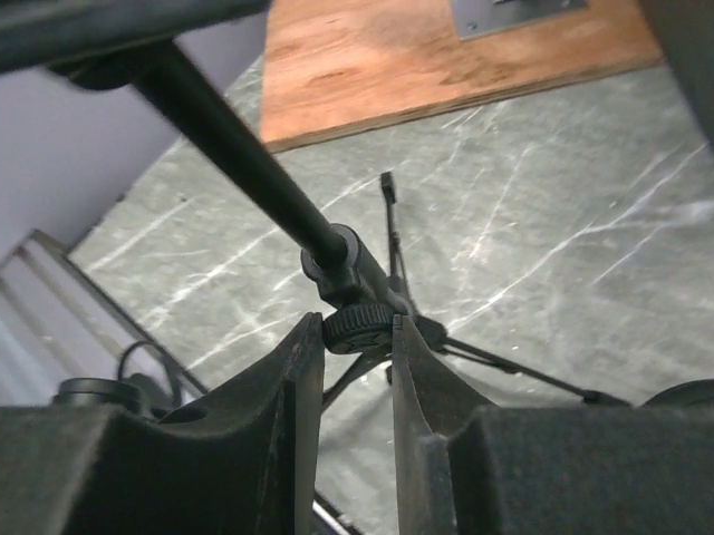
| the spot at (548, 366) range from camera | 26.6 cm |
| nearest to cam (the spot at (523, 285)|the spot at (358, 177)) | The spot at (523, 285) |
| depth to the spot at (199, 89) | 7.3 cm |
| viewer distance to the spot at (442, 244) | 32.0 cm |
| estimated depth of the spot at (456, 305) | 29.8 cm |
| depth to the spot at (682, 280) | 26.5 cm |
